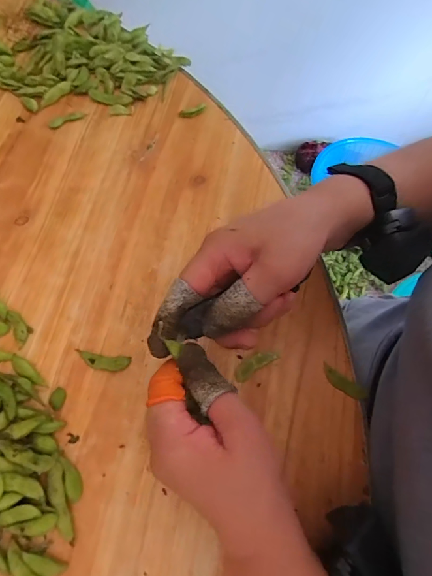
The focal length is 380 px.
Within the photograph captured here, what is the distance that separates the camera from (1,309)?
31.8 cm

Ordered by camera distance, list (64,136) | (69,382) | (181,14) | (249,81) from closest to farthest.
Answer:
(69,382)
(64,136)
(181,14)
(249,81)

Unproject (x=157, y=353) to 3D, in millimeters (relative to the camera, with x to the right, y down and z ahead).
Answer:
(-38, 43, 246)

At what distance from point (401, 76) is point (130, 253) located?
1227 mm

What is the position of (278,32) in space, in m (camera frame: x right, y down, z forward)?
(0.186, -0.756, 1.115)

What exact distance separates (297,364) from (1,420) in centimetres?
23.6

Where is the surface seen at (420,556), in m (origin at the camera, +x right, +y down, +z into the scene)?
(0.109, 0.143, 0.201)

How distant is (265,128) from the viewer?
137.6 centimetres

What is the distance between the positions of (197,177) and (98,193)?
0.10 metres

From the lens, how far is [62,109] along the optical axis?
421mm

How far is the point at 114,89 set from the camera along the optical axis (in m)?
0.44

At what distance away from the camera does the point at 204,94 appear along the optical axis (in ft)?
1.46

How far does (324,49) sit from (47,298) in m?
1.20

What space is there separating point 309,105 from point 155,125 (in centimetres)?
104.2

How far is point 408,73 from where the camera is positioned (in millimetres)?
1168

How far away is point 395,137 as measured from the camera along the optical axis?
4.407 ft

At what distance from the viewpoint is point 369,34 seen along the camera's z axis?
1100 mm

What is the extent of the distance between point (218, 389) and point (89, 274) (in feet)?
0.59

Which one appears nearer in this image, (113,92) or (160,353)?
(160,353)

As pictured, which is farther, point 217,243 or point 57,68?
point 57,68

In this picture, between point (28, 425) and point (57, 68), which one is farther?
point (57, 68)

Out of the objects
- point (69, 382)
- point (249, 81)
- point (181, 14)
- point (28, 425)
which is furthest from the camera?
point (249, 81)

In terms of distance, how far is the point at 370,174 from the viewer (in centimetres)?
28.4
